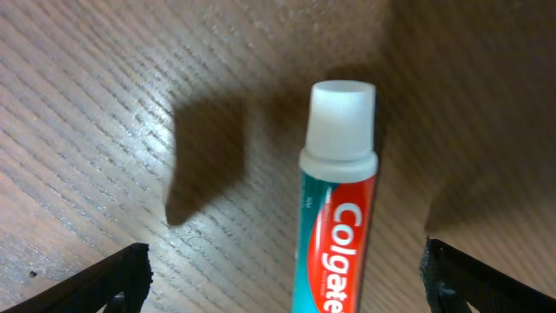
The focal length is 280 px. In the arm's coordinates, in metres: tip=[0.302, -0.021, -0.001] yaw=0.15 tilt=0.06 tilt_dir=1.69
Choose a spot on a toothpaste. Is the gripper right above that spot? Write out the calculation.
Toothpaste: pixel (338, 216)
Spot straight below the gripper: (277, 233)
Error right in the picture: about 0.017 m
Error up in the picture: about 0.022 m
Picture right, in the arm's axes = (cos(yaw), sin(yaw)) = (cos(0.15), sin(0.15)) = (0.989, 0.149)
Picture up, in the arm's axes = (-sin(yaw), cos(yaw)) = (-0.149, 0.989)
Move = error right * picture right + error up * picture up = 0.017 * (0.989, 0.149) + 0.022 * (-0.149, 0.989) = (0.014, 0.024) m
Goal = tip + move = (0.302, -0.021) + (0.014, 0.024) = (0.316, 0.003) m
Distance to move = sqrt(0.014^2 + 0.024^2) = 0.028 m
Lined up (within 0.02 m)? 0.028 >= 0.02, so no
